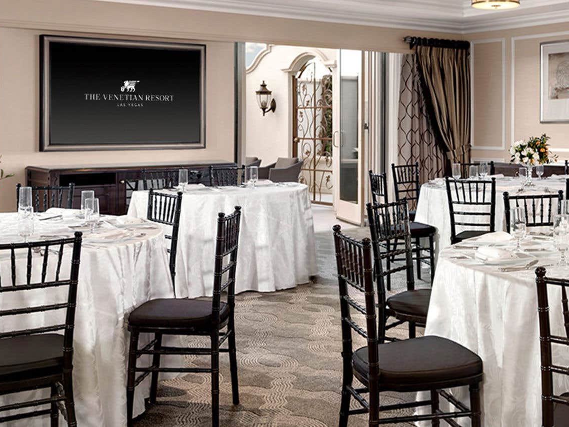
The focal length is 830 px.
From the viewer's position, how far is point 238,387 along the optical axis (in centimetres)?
412

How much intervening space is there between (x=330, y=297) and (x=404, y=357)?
129 inches

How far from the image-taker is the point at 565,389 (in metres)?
2.96

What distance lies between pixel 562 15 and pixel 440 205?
361 centimetres

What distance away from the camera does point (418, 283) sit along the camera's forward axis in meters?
6.88

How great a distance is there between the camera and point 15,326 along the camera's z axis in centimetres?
326

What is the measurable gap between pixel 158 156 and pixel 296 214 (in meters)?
3.11

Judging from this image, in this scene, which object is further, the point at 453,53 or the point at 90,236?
the point at 453,53

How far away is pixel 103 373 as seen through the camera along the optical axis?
3402mm

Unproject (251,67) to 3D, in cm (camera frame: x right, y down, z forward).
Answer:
(-58, -256, 1460)

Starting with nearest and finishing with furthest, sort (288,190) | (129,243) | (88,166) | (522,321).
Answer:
(522,321), (129,243), (288,190), (88,166)

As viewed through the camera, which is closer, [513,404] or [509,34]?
[513,404]

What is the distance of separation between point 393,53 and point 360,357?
7.47m

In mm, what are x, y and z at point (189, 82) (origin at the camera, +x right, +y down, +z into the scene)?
(-1063, -1463, 9260)

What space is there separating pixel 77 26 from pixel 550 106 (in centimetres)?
522

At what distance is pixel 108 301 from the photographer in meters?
3.44

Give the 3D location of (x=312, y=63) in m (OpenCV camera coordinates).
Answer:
(0.44, -2.41, 13.50)

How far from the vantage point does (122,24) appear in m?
7.90

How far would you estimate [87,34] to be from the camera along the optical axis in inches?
332

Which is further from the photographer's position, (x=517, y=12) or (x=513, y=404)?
(x=517, y=12)

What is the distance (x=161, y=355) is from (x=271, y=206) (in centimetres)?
245

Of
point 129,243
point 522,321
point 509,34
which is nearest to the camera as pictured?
point 522,321

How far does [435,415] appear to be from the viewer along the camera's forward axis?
9.80ft
